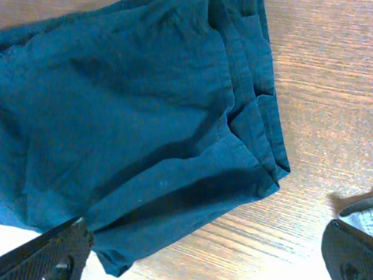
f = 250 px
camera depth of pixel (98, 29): 12 in.
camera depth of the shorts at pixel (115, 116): 12 in.
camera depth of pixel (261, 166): 10 in.
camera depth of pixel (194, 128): 11 in.
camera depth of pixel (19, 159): 14 in.
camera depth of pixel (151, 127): 11 in.
